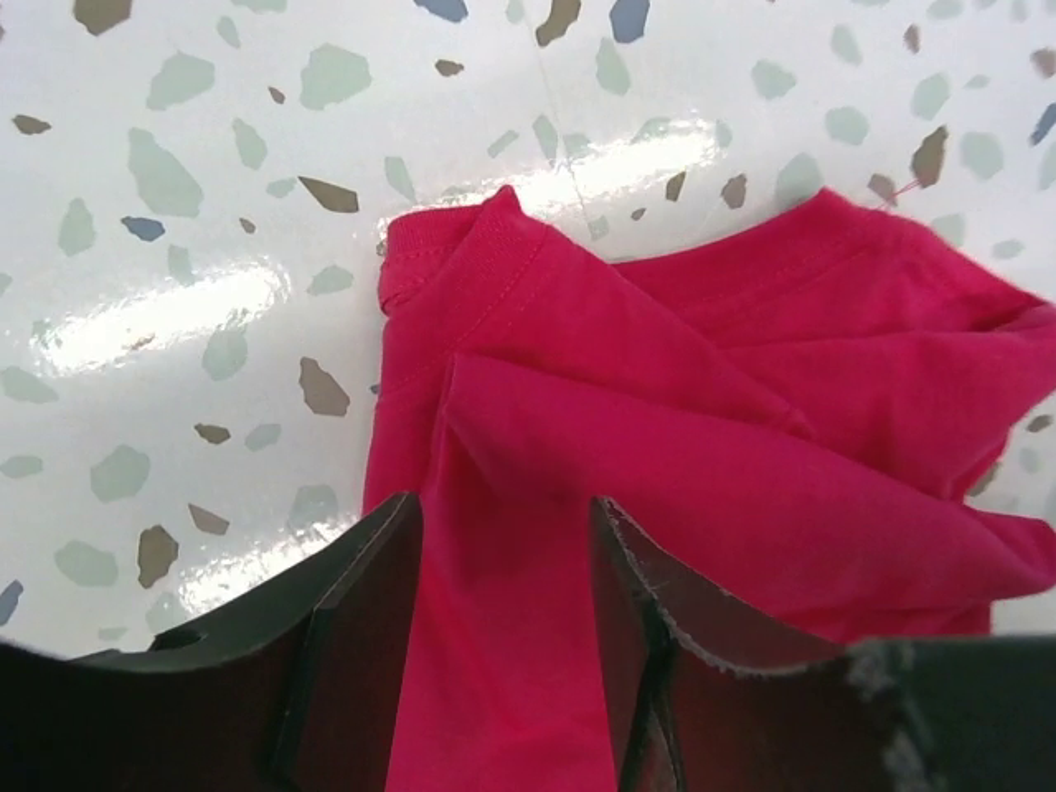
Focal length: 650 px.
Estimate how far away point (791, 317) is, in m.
0.213
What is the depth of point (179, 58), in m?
0.178
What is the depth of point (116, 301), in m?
0.186
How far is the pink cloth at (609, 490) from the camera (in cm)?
22.4
